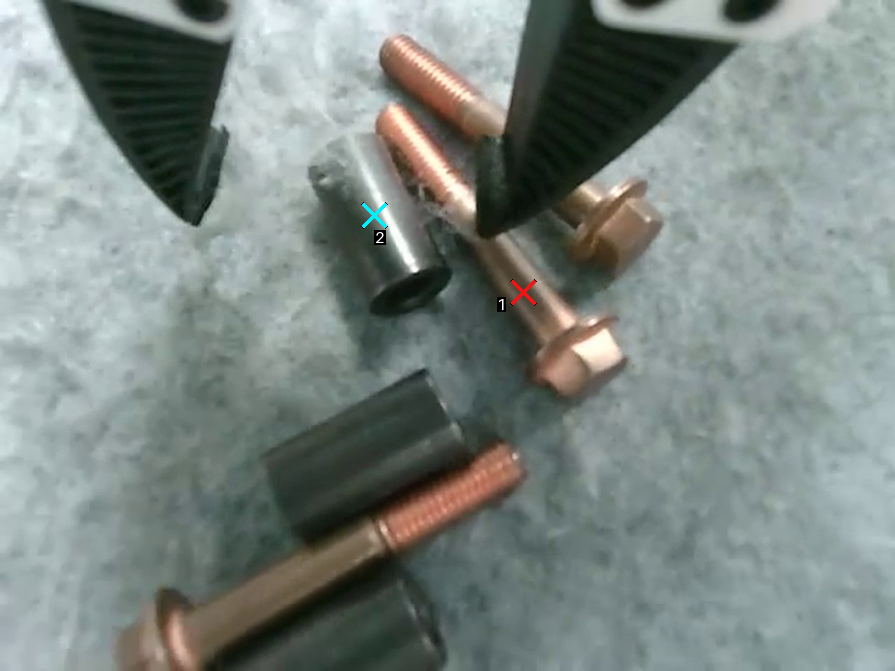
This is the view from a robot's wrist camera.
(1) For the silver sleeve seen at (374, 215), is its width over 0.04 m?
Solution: No.
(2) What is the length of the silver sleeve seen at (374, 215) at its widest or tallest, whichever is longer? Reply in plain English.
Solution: Roughly 0.038 m.
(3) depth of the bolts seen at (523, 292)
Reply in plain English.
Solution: The bolts seen at (523, 292) sits about 0.122 m away.
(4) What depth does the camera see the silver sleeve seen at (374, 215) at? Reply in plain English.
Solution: Close to 0.121 m.
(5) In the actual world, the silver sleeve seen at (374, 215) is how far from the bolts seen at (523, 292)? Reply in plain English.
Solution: That's roughly 0.032 m.
